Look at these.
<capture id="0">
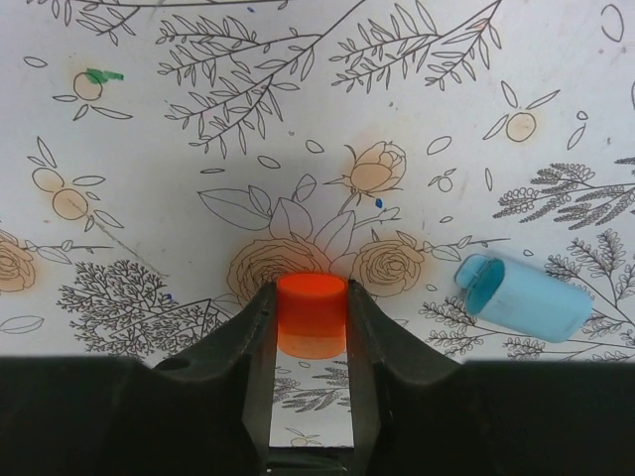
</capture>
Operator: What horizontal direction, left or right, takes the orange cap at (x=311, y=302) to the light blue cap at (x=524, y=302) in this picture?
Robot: right
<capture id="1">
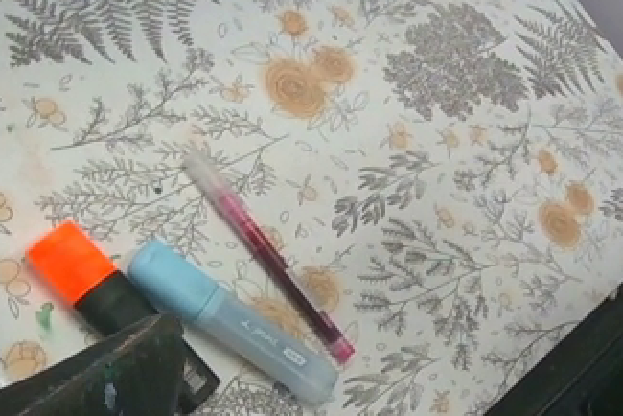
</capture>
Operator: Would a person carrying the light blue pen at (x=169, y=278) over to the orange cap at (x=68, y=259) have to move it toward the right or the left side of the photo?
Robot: left
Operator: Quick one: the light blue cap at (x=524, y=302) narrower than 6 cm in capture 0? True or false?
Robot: True.
